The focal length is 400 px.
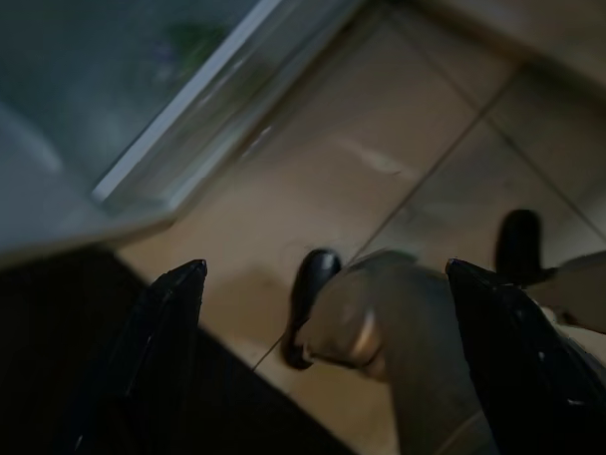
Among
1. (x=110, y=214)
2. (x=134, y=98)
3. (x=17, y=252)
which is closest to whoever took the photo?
(x=17, y=252)

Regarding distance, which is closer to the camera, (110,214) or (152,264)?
(110,214)

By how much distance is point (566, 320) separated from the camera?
1.588 feet

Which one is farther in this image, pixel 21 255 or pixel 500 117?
pixel 500 117

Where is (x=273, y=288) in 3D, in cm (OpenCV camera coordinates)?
(-4.8, 9.9, 64.4)

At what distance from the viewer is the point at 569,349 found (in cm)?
7.3

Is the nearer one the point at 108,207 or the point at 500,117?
the point at 108,207

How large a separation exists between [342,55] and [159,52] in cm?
26.7

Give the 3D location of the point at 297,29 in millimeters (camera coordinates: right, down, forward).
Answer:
(-6, -203, 405)

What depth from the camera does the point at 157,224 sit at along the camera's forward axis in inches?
18.21

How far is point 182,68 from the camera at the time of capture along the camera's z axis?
499mm

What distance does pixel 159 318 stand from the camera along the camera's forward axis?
78 millimetres

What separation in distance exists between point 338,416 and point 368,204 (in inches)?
14.00

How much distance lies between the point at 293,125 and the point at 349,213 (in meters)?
0.163

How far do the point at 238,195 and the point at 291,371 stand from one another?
0.300 m

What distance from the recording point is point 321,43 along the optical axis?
0.537 meters

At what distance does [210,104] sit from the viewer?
1.175 ft

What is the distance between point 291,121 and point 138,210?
29.5cm

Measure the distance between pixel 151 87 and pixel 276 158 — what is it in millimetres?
204

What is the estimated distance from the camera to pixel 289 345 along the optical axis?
25.32 inches

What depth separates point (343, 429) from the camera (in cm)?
66.0

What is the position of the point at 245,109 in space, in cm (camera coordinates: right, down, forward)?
(-7.5, -15.5, 51.9)

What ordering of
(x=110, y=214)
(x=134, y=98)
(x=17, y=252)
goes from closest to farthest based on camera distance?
(x=17, y=252) < (x=110, y=214) < (x=134, y=98)
